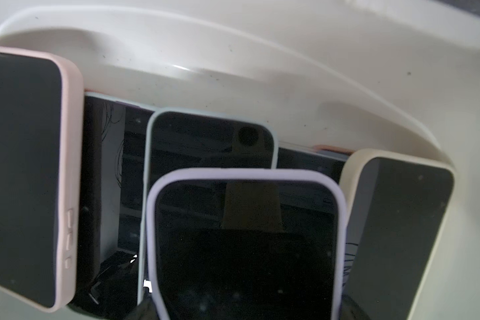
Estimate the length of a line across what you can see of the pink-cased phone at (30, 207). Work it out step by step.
Actual span ~ 15.0 cm
Endpoints: (30, 50), (30, 303)
Span in pixels = 303 - 50 = 253 px
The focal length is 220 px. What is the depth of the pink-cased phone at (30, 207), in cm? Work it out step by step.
Depth = focal length * actual span / span in pixels = 220 * 15.0 / 253 = 13.0 cm
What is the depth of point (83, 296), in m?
0.160
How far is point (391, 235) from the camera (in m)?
0.132
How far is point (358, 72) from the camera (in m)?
0.109
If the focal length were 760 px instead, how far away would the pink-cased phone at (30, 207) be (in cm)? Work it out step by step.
Depth = focal length * actual span / span in pixels = 760 * 15.0 / 253 = 45.1 cm
